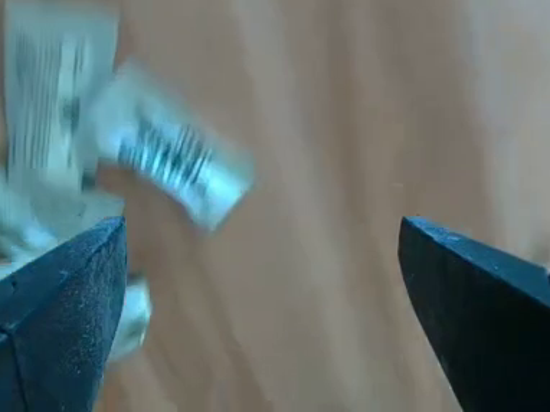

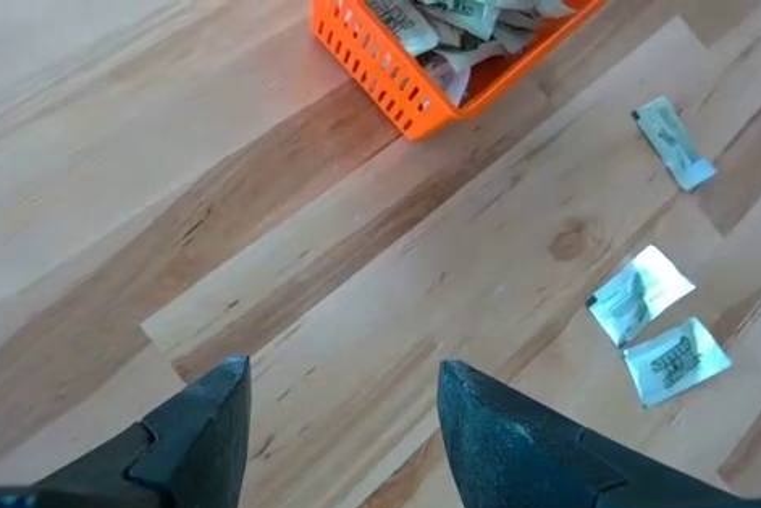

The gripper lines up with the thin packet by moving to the right.
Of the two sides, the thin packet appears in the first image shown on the left.
